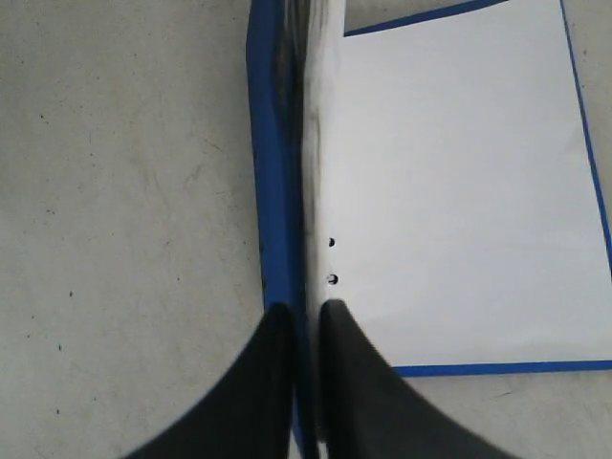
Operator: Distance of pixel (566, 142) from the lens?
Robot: 234 mm or so.
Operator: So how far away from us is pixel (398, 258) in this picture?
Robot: 250 mm.
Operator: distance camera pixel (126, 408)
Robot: It's about 286 mm away.
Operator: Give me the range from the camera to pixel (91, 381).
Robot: The depth is 296 mm.
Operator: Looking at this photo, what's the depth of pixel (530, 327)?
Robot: I'd estimate 227 mm.
